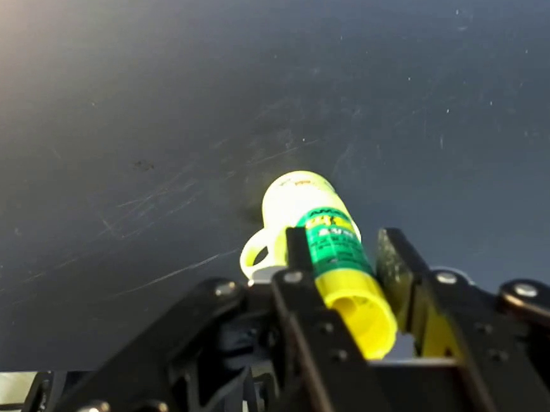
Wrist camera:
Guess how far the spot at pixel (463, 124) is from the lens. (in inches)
19.6 in.
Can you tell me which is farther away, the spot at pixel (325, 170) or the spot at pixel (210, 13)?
The spot at pixel (325, 170).
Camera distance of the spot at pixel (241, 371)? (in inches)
4.7 in.
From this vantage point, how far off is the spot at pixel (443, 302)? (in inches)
4.7 in.
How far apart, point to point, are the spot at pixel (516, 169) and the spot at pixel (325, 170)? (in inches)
8.5 in.
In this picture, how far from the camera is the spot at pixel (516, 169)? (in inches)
20.8 in.
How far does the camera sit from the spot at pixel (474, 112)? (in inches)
19.4 in.
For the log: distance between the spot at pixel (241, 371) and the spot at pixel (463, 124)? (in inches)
17.7 in.
